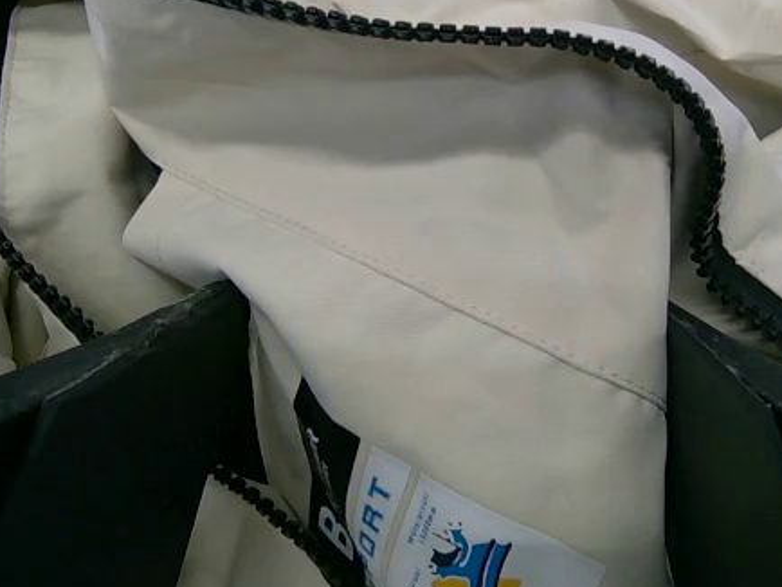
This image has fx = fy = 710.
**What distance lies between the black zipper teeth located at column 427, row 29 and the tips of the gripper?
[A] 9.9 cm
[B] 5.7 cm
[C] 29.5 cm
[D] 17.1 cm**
[B] 5.7 cm

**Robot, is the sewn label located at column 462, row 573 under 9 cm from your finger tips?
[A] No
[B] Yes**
[B] Yes

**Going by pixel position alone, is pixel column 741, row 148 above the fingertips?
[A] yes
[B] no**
[A] yes

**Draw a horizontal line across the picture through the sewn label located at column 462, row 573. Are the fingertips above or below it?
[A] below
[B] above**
[B] above

